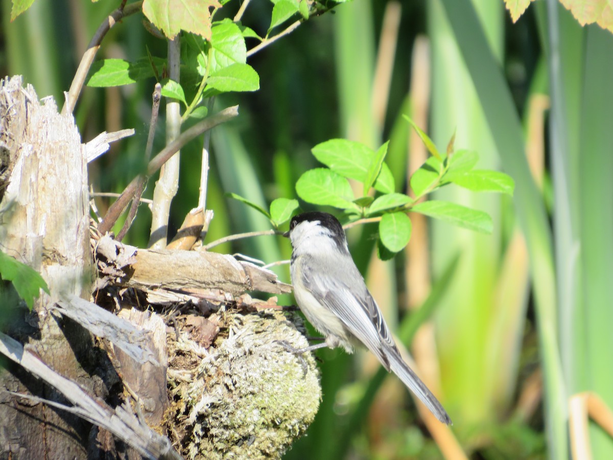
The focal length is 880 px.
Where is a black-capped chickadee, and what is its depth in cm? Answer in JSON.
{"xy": [344, 300], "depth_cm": 48.6}
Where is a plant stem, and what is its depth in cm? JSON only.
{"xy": [172, 162], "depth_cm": 40.5}
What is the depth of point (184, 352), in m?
0.376
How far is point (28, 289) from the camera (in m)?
0.306
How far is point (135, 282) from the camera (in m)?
0.363
